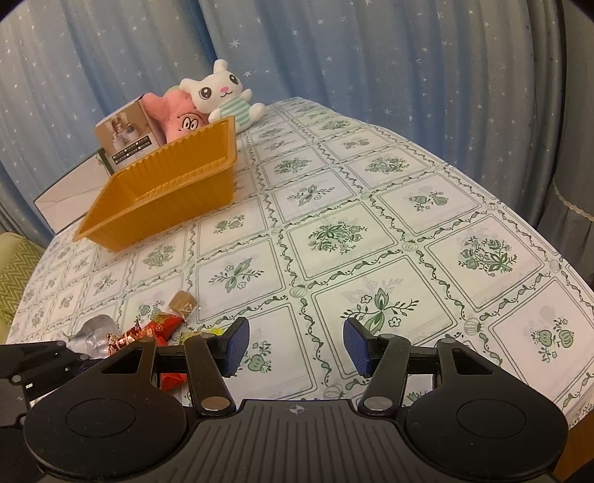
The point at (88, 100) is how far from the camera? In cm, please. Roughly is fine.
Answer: 65 centimetres
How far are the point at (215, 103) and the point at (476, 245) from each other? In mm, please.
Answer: 552 millimetres
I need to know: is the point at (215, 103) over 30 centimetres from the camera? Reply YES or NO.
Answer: YES
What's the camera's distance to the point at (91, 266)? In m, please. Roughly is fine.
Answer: 0.36 metres
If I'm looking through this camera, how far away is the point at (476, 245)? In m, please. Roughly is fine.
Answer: 0.20 metres
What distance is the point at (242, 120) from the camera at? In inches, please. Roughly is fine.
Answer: 21 inches
